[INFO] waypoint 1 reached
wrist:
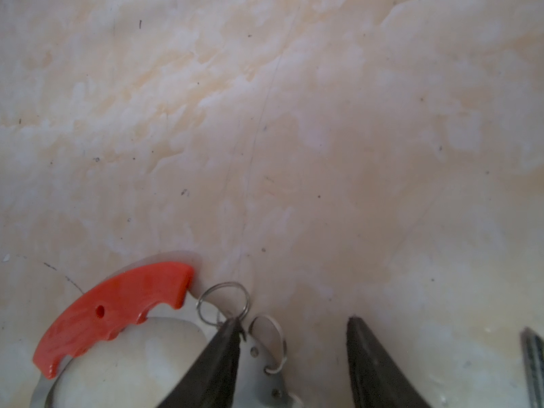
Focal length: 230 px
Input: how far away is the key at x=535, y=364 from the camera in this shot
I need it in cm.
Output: roughly 7.3cm
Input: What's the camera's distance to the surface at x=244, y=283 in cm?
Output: roughly 11.7cm
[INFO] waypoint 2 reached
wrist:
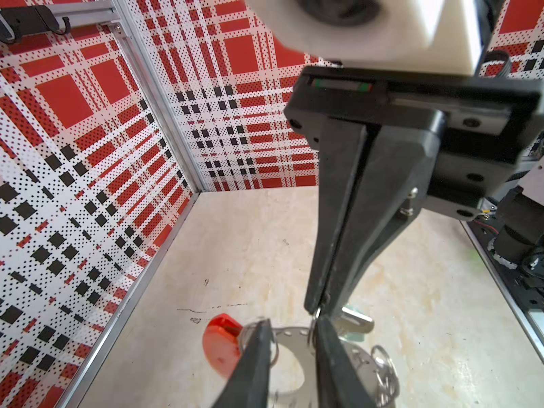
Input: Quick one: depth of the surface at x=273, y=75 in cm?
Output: roughly 56.7cm
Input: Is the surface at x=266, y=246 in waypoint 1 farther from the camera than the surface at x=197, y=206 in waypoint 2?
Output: no
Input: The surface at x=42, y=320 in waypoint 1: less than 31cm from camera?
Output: yes
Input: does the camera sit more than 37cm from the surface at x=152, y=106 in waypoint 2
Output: yes
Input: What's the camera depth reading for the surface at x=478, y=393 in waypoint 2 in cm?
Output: roughly 28.9cm
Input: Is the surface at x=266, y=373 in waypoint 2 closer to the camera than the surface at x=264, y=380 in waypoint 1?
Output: yes
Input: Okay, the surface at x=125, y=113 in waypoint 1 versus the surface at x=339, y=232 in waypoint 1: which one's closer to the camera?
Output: the surface at x=339, y=232 in waypoint 1
